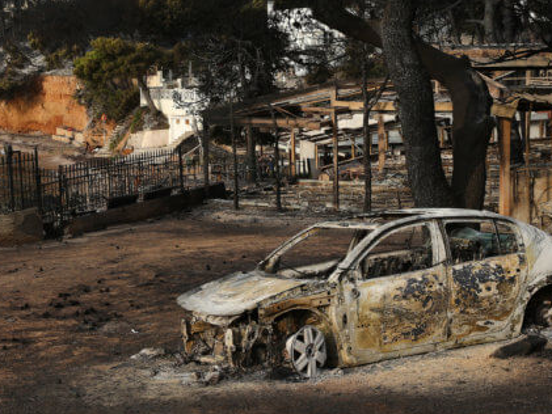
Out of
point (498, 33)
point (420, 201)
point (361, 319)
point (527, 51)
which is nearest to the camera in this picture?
point (361, 319)

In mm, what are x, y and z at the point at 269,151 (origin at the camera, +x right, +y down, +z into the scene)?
(-343, -2859, 43793)

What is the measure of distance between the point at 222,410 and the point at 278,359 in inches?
38.7

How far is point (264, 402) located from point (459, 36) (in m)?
38.4

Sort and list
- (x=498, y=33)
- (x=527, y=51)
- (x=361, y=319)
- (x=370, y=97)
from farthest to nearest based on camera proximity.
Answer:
(x=498, y=33) > (x=370, y=97) > (x=527, y=51) > (x=361, y=319)

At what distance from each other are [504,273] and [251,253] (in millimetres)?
8427

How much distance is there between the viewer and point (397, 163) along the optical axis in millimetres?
32760

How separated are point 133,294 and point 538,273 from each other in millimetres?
6618

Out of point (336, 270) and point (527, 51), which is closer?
point (336, 270)

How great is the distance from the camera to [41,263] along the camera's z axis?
55.4 ft

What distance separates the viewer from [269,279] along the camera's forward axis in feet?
28.7

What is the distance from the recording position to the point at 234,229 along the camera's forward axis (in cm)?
2172

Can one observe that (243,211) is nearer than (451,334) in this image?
No

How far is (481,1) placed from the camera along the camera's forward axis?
43673mm

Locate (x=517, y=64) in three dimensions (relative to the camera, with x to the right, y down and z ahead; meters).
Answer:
(6.21, -3.67, 22.24)

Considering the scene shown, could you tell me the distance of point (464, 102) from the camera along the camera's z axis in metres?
12.3

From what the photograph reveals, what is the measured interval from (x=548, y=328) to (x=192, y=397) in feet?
13.2

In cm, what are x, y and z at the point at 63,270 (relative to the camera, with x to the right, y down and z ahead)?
(-397, 119, 1590)

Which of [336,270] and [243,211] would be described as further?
[243,211]

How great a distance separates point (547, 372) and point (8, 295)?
875 centimetres

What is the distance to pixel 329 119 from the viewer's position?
32.6 meters

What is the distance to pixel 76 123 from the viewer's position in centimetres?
7340

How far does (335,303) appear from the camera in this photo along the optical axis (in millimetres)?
8203
